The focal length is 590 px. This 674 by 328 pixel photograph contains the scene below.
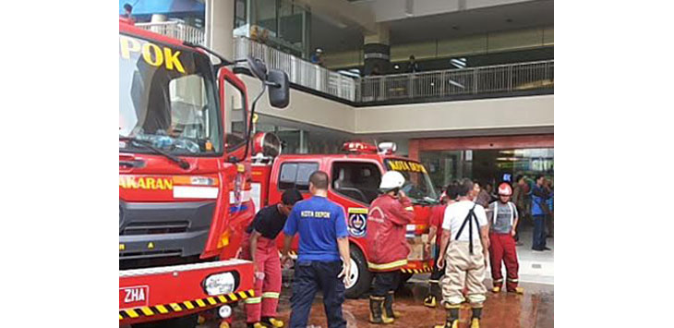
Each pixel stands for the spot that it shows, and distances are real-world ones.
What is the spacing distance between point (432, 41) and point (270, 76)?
16.3 m

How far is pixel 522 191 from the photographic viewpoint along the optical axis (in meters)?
13.5

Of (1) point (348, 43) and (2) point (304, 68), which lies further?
(1) point (348, 43)

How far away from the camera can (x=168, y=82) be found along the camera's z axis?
4.09 m

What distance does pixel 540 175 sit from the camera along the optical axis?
46.8 feet

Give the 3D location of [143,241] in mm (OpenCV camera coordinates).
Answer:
(-1269, 509, 3877)

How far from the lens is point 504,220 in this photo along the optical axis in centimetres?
802

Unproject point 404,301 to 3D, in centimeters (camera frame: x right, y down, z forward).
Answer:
(87, 175, 754)

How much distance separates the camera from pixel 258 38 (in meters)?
12.8

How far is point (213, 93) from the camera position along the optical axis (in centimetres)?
450

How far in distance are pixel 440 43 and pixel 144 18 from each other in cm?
1678

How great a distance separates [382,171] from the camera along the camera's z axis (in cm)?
762

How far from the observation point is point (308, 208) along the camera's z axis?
4.74 metres

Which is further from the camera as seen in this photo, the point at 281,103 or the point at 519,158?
the point at 519,158

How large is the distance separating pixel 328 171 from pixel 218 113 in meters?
3.39

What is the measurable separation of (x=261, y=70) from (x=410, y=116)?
11498mm

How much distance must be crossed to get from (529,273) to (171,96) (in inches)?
284

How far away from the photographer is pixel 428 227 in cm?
758

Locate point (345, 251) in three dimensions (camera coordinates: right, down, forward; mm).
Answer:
(68, 681, 4590)

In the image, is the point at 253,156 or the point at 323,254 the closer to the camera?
the point at 323,254

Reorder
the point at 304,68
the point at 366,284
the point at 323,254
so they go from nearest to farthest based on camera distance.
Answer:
the point at 323,254 < the point at 366,284 < the point at 304,68

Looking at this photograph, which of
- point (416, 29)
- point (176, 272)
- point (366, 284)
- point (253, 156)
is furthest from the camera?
point (416, 29)

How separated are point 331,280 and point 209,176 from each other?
131cm
